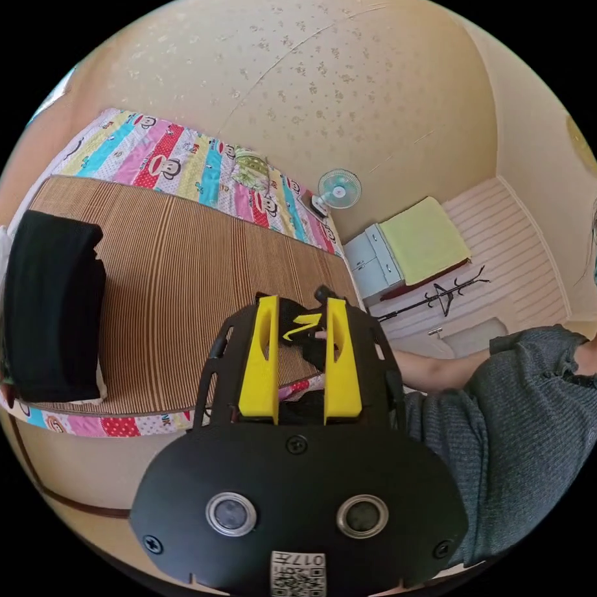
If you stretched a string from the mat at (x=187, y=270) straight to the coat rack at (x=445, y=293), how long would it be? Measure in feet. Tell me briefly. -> Approximately 8.5 feet.
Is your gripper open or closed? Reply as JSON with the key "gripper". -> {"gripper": "open"}
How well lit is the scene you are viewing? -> The room is brightly and fairly evenly lit, so its contents are easy to see.
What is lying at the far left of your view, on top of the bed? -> Folded black fabric
